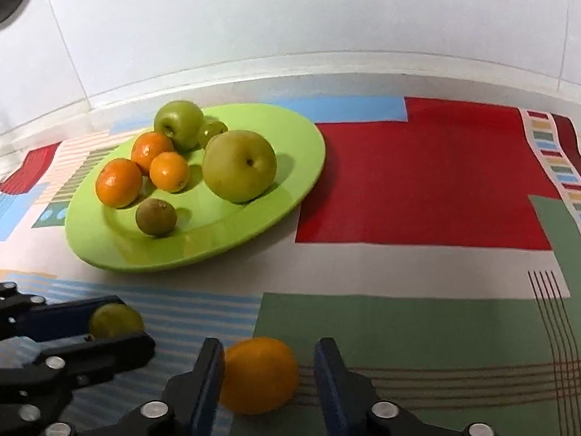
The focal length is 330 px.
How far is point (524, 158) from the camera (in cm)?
21.7
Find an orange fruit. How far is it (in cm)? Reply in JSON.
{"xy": [262, 374], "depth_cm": 12.0}
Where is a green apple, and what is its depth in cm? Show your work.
Pixel: (238, 168)
Endpoints: (202, 166), (276, 166)
Size in pixels = 276 − 202 = 74 px
Physical size ≈ 4.8 cm
Distance from the camera = focal length × physical size ÷ size in pixels = 330 × 4.8 ÷ 74 = 21.4 cm
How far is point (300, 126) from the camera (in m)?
0.26
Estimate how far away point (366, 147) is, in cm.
25.3
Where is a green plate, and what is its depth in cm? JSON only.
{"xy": [107, 238], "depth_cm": 21.7}
